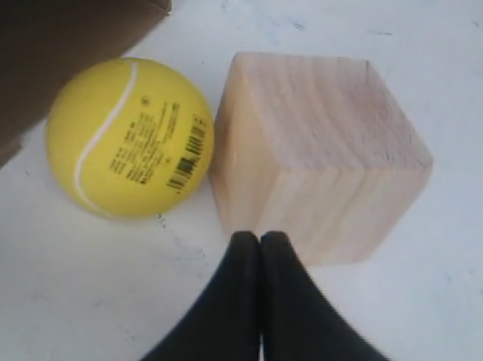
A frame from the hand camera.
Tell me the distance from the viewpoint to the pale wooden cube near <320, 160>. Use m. About 0.155m.
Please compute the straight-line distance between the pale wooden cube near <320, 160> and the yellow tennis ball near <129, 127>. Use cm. About 6.3cm.
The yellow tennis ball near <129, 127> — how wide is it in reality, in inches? About 2.3in.
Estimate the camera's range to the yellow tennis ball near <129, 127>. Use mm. About 161mm.
